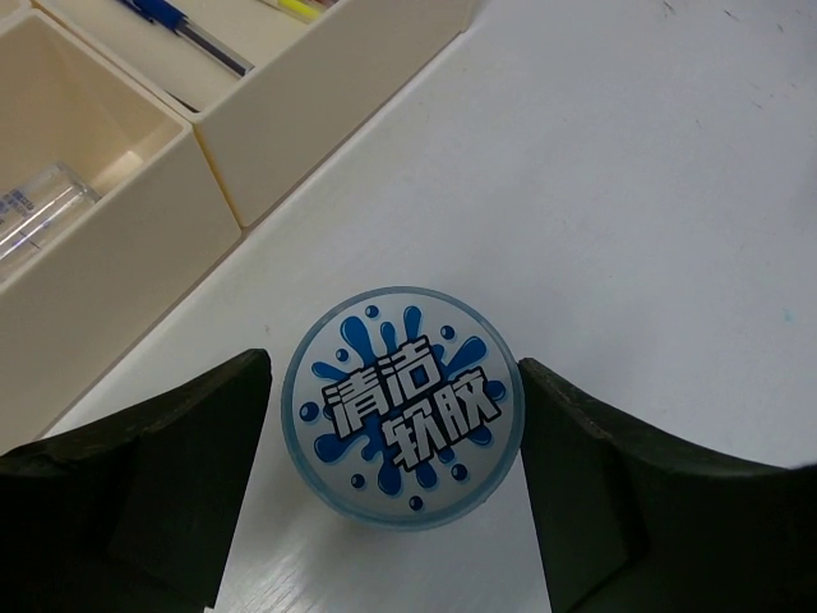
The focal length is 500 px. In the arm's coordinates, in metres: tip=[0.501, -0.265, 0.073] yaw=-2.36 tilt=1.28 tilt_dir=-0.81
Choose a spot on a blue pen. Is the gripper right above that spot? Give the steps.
Blue pen: at (174, 19)
Going straight down, the gripper lands at: (388, 367)
Gap right in the picture: about -0.109 m
Gap up in the picture: about 0.184 m
Picture right, in the arm's axes = (cos(yaw), sin(yaw)) = (cos(-2.36), sin(-2.36)) = (-0.710, -0.704)
Picture up, in the arm's axes = (-sin(yaw), cos(yaw)) = (0.704, -0.710)
Move = gap right * picture right + gap up * picture up = -0.109 * (-0.710, -0.704) + 0.184 * (0.704, -0.710) = (0.207, -0.054) m
Target = tip + move = (0.501, -0.265) + (0.207, -0.054) = (0.708, -0.319) m
Distance to move = sqrt(0.207^2 + (-0.054)^2) = 0.214 m
Lined up (within 0.02 m)? 0.214 >= 0.02, so no
